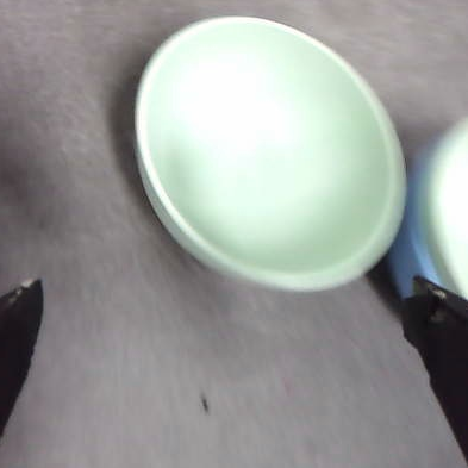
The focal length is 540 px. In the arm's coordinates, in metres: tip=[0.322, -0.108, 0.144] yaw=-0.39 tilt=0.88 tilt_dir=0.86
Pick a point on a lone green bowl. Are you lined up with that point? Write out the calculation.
Lone green bowl: at (272, 151)
Spot straight below the gripper: (125, 371)
Gap right in the image ≈ 0.073 m
Gap up in the image ≈ 0.121 m
Image right, in the arm's axes = (cos(yaw), sin(yaw)) = (cos(-0.39), sin(-0.39)) = (0.925, -0.380)
Image up, in the arm's axes = (-sin(yaw), cos(yaw)) = (0.380, 0.925)
Move = gap right × image right + gap up × image up = 0.073 × (0.925, -0.380) + 0.121 × (0.380, 0.925) = (0.114, 0.084) m
Target = tip + move = (0.322, -0.108) + (0.114, 0.084) = (0.436, -0.024) m
Distance to move = √(0.114² + 0.084²) = 0.142 m
Lined up (within 0.02 m)? 0.142 ≥ 0.02, so no
